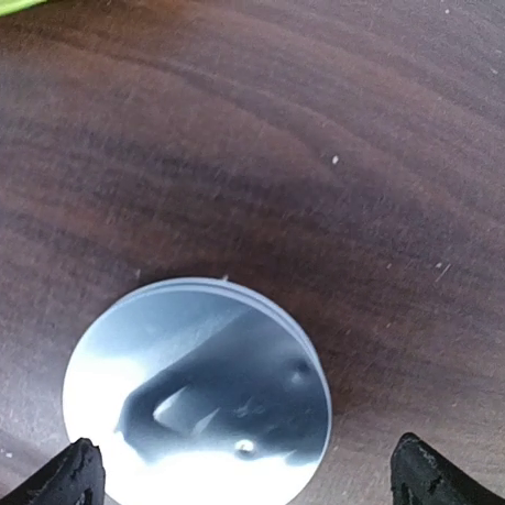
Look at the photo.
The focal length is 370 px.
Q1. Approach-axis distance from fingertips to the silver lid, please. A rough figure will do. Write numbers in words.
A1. Two centimetres.

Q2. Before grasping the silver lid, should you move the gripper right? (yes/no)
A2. No.

